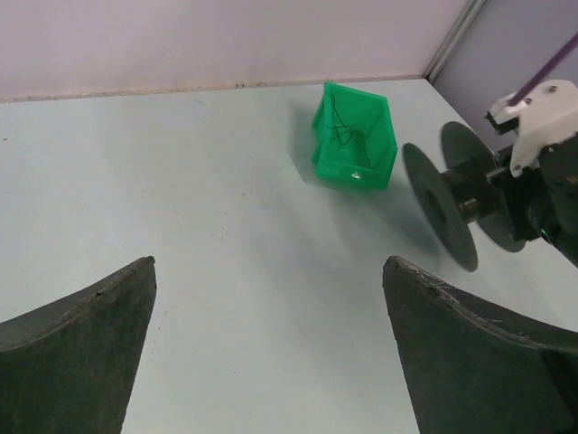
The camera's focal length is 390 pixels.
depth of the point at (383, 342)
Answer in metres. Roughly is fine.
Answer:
0.50
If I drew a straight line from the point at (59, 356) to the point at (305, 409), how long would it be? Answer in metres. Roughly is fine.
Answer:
0.40
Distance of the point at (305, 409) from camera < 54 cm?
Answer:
Yes
